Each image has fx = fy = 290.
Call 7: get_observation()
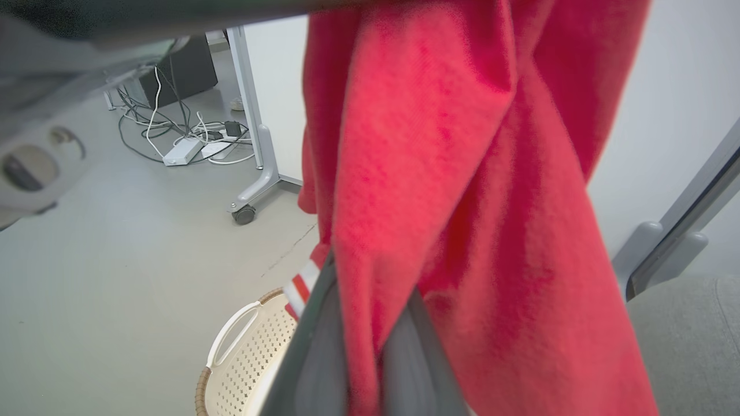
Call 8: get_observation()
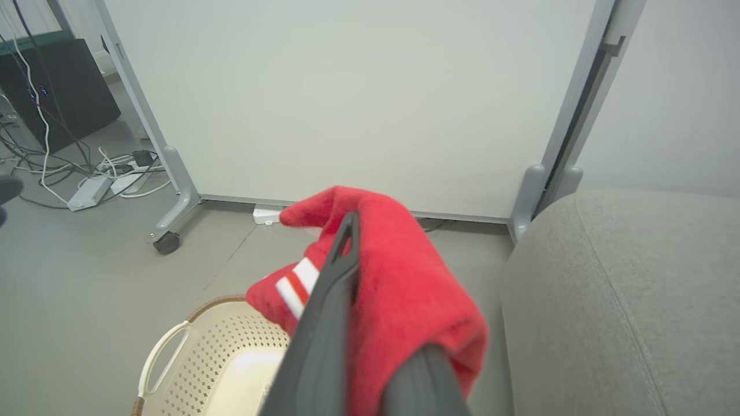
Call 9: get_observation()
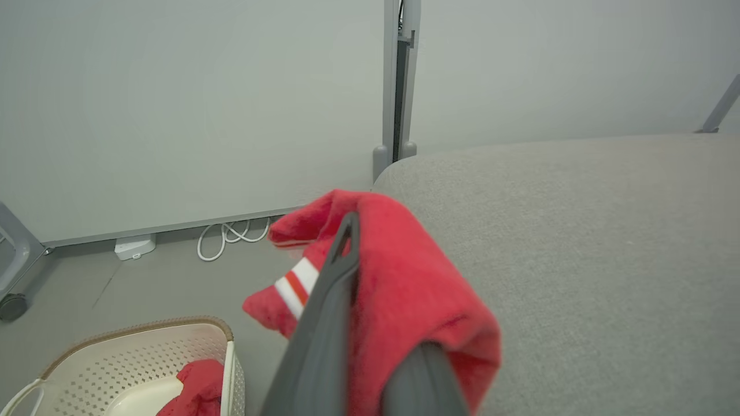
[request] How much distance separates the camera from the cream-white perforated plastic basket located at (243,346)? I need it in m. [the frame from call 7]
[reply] 0.451 meters
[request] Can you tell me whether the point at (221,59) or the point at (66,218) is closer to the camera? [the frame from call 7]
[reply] The point at (66,218)
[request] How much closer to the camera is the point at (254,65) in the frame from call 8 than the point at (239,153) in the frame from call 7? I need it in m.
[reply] 0.584 meters
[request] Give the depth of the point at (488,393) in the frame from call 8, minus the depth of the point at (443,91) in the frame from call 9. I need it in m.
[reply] -0.191 meters
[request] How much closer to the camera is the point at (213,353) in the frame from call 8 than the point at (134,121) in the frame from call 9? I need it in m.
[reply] 0.081 meters
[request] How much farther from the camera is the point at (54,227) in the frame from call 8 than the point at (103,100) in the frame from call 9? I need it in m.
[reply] 0.349 meters
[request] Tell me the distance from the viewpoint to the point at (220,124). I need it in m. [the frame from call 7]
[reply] 1.409 meters
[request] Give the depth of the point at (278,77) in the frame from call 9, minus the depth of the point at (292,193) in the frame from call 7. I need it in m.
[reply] -0.381 meters
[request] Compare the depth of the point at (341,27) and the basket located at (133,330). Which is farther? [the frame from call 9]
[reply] The point at (341,27)
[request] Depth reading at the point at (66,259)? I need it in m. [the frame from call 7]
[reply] 0.714 meters
